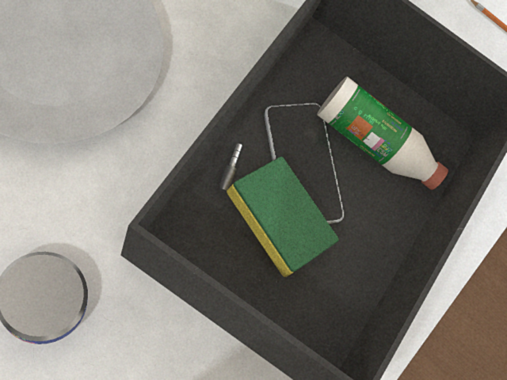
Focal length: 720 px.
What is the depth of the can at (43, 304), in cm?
68.0
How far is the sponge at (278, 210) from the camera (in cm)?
74.7
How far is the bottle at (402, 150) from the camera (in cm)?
81.1
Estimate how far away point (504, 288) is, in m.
1.64
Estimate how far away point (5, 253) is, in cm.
71.1
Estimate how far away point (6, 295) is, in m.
0.67
